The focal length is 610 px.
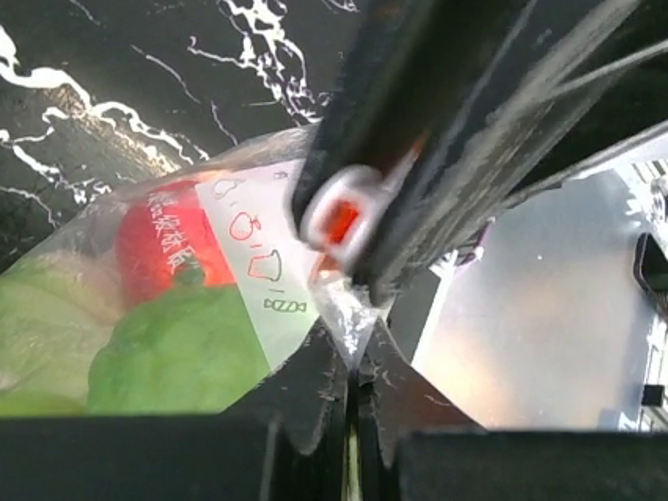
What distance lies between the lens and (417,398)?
0.086 m

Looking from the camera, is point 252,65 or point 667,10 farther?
point 252,65

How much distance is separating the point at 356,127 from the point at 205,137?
34.6 centimetres

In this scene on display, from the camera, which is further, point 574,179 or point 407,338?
point 574,179

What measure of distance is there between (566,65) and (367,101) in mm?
27

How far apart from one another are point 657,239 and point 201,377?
0.841 meters

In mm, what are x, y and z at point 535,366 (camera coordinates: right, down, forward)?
(206, 119, 618)

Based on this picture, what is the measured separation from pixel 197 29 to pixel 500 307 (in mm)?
372

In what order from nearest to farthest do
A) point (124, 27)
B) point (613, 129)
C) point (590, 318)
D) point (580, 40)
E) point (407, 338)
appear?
1. point (580, 40)
2. point (613, 129)
3. point (124, 27)
4. point (407, 338)
5. point (590, 318)

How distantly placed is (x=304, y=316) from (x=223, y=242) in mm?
39

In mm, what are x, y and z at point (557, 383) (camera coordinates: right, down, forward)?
(237, 141, 640)

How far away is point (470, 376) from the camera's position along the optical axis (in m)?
0.552

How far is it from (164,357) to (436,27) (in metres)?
0.105

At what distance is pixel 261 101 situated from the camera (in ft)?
1.470

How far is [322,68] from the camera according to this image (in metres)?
0.488

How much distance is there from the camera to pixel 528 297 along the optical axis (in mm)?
623

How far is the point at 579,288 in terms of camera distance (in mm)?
689

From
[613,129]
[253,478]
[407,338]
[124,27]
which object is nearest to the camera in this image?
[253,478]

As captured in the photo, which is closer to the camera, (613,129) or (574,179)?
(613,129)

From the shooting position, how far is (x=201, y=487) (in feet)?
0.104

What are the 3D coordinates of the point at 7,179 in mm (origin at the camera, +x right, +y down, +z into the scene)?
(-176, -38, 337)

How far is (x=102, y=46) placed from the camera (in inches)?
14.90

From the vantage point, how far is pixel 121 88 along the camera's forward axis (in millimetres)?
383
